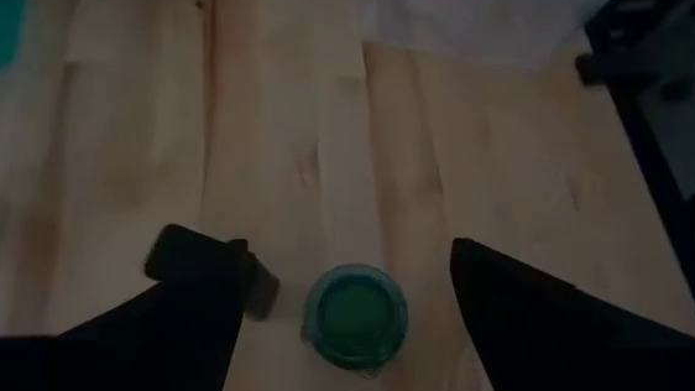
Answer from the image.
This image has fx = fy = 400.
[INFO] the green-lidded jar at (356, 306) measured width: 4.4 centimeters
